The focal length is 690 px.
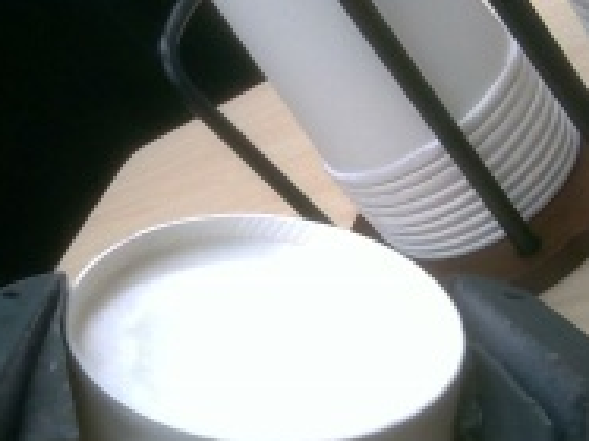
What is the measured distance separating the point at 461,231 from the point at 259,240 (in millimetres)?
134

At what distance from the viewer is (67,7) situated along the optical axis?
1.414 meters

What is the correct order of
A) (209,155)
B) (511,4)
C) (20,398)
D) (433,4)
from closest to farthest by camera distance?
(20,398)
(511,4)
(433,4)
(209,155)

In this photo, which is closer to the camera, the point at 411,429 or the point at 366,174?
the point at 411,429

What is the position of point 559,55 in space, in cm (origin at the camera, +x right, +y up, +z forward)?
(5.8, 3.7, 16.7)

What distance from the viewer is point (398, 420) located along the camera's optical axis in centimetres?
7.7

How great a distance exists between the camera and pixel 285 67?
0.214 m

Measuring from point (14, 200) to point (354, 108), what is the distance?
1.278m

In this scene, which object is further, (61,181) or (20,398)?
(61,181)

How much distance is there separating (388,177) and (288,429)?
16.0cm

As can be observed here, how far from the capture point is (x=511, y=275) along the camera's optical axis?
0.224m

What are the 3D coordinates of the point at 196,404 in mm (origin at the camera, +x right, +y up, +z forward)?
(-11, -21, 75)

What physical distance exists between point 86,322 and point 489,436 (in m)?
0.053

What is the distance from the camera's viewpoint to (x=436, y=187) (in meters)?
0.223

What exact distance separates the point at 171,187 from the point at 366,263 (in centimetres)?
41.6

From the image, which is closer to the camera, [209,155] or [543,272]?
[543,272]

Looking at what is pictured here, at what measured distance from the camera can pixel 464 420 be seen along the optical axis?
0.091m

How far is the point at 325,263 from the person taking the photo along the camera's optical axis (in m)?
0.108

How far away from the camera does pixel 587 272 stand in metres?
0.221

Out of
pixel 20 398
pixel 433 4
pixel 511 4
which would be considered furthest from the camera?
pixel 433 4

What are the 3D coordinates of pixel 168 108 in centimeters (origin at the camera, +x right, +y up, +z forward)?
(-28.5, 24.9, 153.3)

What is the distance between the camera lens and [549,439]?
7.5 cm
